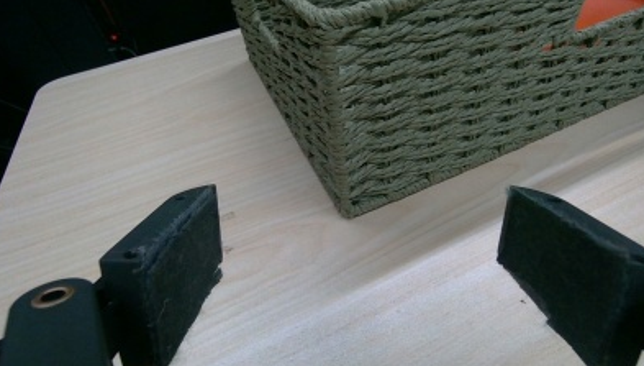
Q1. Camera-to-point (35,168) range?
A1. Approximately 30.7 cm

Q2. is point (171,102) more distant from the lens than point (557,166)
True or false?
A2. True

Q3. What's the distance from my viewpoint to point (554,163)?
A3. Approximately 23.1 cm

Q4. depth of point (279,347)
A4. Approximately 17.3 cm

